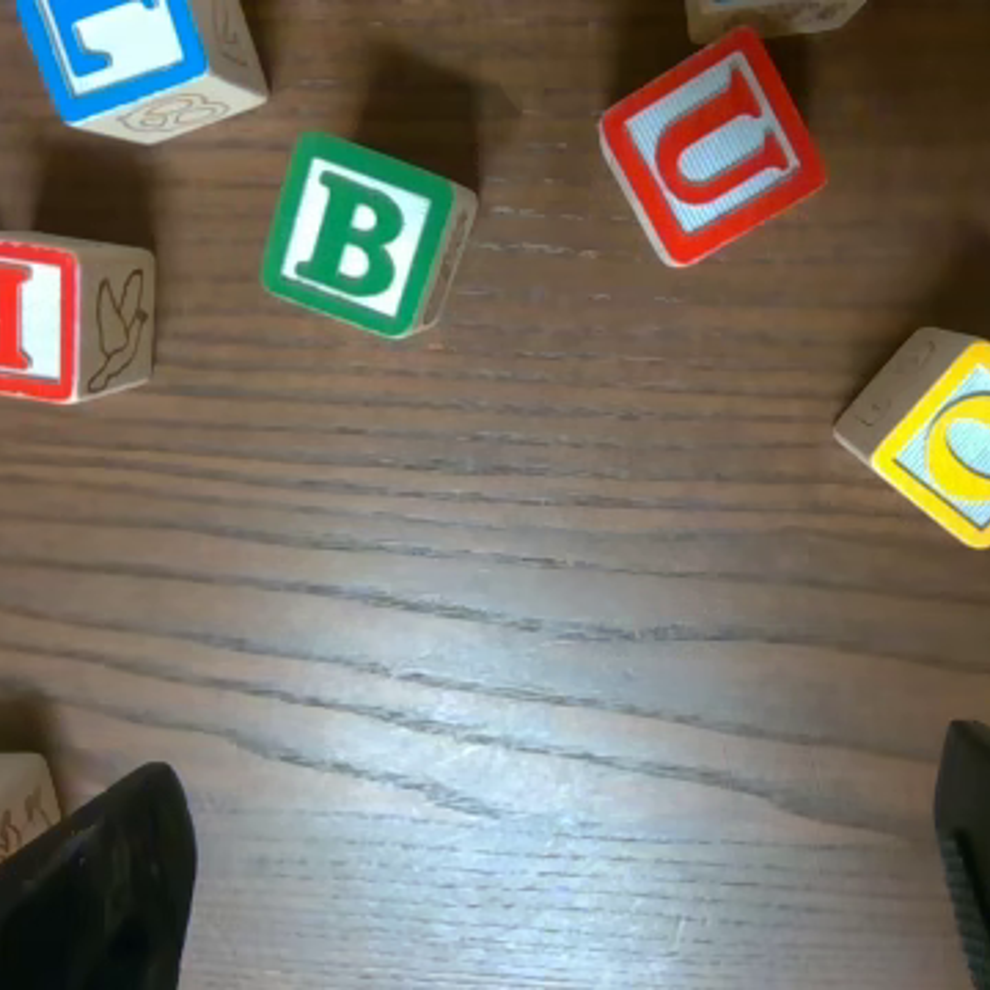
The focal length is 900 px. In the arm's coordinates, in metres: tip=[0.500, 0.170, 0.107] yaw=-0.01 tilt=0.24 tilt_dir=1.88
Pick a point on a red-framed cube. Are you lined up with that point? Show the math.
Red-framed cube: at (39, 298)
Spot straight below the gripper: (575, 545)
Gap right in the picture ≈ -0.101 m
Gap up in the picture ≈ 0.055 m
Picture right, in the arm's axes = (cos(yaw), sin(yaw)) = (cos(-0.01), sin(-0.01)) = (1.000, -0.010)
Picture up, in the arm's axes = (-sin(yaw), cos(yaw)) = (0.010, 1.000)
Move = gap right × picture right + gap up × picture up = -0.101 × (1.000, -0.010) + 0.055 × (0.010, 1.000) = (-0.100, 0.056) m
Goal = tip + move = (0.500, 0.170) + (-0.100, 0.056) = (0.400, 0.226) m
Length of the move = √((-0.100)² + 0.056²) = 0.115 m
Lined up (within 0.02 m)? 0.115 ≥ 0.02, so no
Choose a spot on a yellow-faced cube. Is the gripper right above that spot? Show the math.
Yellow-faced cube: at (963, 430)
Spot straight below the gripper: (575, 545)
Gap right in the picture ≈ 0.072 m
Gap up in the picture ≈ 0.033 m
Picture right, in the arm's axes = (cos(yaw), sin(yaw)) = (cos(-0.01), sin(-0.01)) = (1.000, -0.010)
Picture up, in the arm's axes = (-sin(yaw), cos(yaw)) = (0.010, 1.000)
Move = gap right × picture right + gap up × picture up = 0.072 × (1.000, -0.010) + 0.033 × (0.010, 1.000) = (0.072, 0.032) m
Goal = tip + move = (0.500, 0.170) + (0.072, 0.032) = (0.572, 0.202) m
Length of the move = √(0.072² + 0.032²) = 0.079 m
Lined up (within 0.02 m)? 0.079 ≥ 0.02, so no
